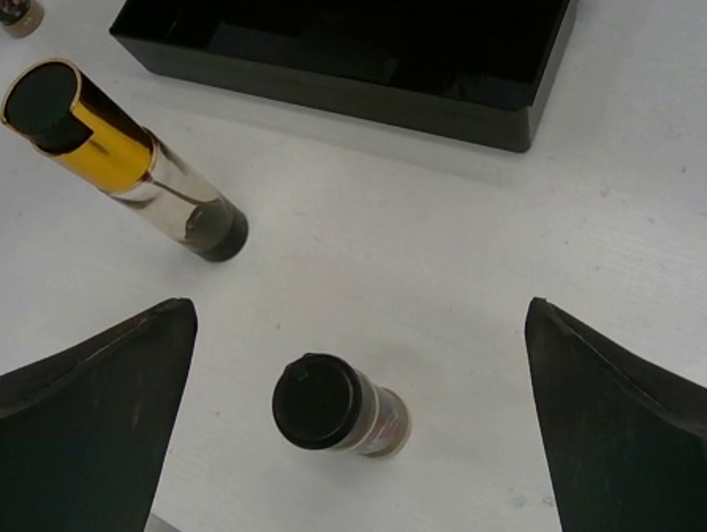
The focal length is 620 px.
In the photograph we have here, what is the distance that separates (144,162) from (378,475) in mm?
213

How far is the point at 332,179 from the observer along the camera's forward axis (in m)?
0.426

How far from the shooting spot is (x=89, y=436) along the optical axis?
101 millimetres

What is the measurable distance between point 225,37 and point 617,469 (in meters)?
0.479

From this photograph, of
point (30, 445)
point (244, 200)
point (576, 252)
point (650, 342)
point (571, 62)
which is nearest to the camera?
point (30, 445)

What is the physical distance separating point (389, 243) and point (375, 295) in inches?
1.39

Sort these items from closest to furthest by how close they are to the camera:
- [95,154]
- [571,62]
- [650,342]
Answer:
[95,154] → [650,342] → [571,62]

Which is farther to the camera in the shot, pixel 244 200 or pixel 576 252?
pixel 244 200

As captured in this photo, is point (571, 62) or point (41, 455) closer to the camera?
point (41, 455)

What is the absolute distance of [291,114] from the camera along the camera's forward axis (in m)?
0.454

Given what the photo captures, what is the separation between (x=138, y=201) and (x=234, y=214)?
0.084m

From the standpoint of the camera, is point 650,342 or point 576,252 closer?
point 650,342

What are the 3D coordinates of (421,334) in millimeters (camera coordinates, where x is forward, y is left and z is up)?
(372, -41, -41)

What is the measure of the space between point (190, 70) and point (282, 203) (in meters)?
0.134

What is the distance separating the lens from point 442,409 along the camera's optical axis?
1.160 ft

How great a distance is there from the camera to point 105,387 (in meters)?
0.107

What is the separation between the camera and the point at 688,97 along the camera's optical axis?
36.9 centimetres

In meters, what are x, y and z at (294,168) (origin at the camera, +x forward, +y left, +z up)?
(0.438, 0.041, 0.069)

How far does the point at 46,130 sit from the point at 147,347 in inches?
7.74

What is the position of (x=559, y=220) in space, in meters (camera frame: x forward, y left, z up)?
(0.368, -0.125, 0.027)

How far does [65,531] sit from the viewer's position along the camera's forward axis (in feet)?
0.311

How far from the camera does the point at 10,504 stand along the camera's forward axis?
8.1 centimetres

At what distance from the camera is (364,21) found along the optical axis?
18.02 inches
